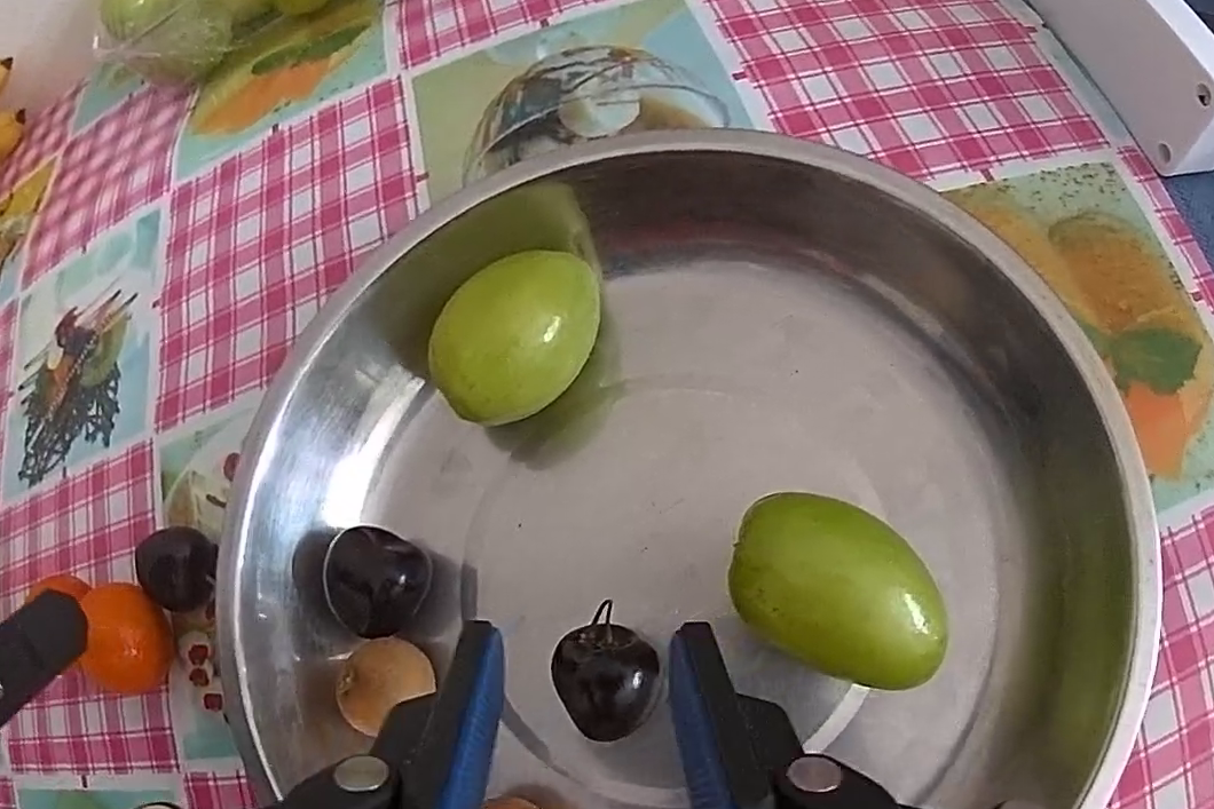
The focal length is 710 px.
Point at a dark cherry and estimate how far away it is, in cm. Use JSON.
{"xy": [606, 683], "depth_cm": 15.0}
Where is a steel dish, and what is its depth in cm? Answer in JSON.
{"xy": [1001, 268], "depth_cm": 14.5}
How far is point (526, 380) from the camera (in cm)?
17.2
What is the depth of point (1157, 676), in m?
0.134
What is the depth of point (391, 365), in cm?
19.8
